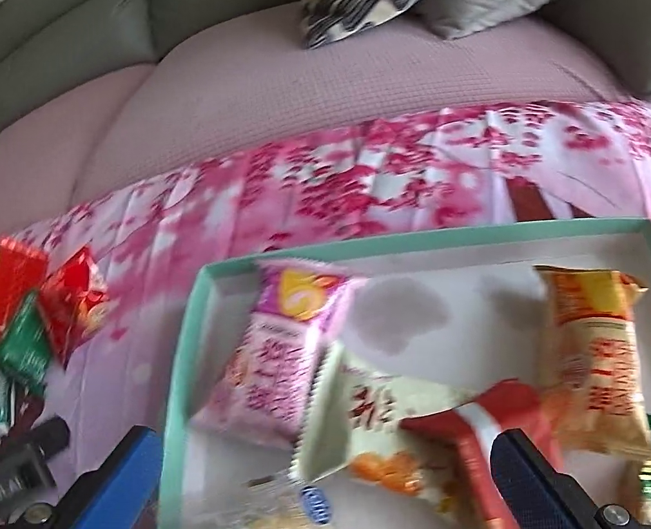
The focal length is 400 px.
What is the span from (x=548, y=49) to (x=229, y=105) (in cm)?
40.7

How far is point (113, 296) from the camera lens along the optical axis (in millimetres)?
282

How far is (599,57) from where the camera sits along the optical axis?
388 mm

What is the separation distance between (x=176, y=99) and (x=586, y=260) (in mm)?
498

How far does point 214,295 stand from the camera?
0.24 m

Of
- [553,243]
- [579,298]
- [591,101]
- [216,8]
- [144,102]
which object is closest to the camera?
[579,298]

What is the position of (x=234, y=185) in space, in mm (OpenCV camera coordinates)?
(-77, -68, 328)

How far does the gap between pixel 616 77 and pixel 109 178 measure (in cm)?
65.1

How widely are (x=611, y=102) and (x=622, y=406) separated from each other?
1.334 ft

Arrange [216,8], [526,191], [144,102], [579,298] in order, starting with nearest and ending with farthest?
[579,298]
[526,191]
[144,102]
[216,8]

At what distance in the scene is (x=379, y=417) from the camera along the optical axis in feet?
0.52

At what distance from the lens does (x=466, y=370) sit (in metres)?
0.19

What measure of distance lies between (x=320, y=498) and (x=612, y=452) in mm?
132

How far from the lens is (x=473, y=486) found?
12.5cm

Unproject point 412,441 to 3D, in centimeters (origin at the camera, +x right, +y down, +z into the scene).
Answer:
(3.8, 7.4, 15.3)

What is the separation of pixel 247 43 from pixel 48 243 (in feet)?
1.33

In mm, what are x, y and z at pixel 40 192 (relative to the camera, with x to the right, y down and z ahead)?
(-426, -123, 477)

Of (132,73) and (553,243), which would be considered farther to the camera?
(132,73)

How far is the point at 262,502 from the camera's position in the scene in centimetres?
13.9

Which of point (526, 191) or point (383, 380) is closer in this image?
point (383, 380)

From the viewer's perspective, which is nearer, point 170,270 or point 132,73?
point 170,270

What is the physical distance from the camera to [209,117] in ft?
1.38

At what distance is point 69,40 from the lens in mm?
724
